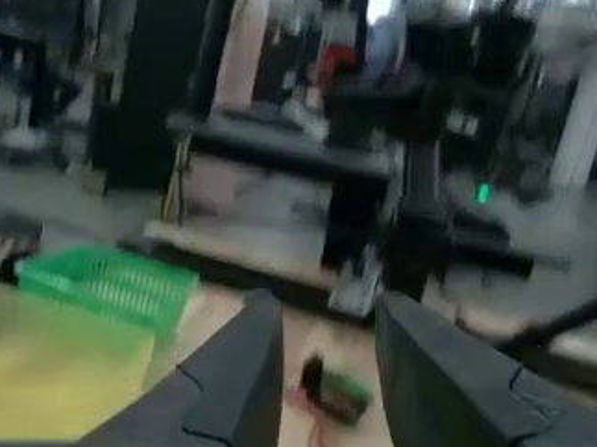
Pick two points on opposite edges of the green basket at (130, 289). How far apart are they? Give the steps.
Actual span ≈ 15.9 cm
Edges: (30, 257), (183, 306)
Apparent span = √((183 - 30)² + (306 - 257)²) = 161 px
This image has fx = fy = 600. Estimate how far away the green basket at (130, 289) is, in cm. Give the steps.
Distance = focal length × actual span / apparent span = 600 × 15.9 / 161 = 59.3 cm
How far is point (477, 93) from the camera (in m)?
0.520
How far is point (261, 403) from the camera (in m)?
0.074
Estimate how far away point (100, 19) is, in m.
4.515
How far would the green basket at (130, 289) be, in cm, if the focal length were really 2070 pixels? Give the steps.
Distance = focal length × actual span / apparent span = 2070 × 15.9 / 161 = 204.4 cm
